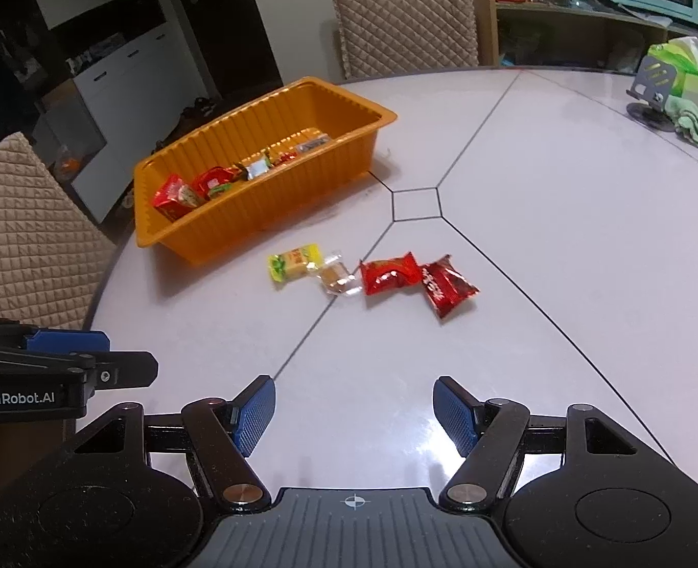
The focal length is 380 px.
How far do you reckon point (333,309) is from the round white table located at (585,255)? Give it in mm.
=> 218 millimeters
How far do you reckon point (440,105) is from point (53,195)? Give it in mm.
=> 929 millimeters
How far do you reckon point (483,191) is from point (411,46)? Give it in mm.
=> 933 millimeters
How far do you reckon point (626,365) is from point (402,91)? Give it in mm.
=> 500 millimeters
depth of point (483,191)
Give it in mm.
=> 354 millimeters
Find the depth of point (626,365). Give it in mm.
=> 213 millimeters
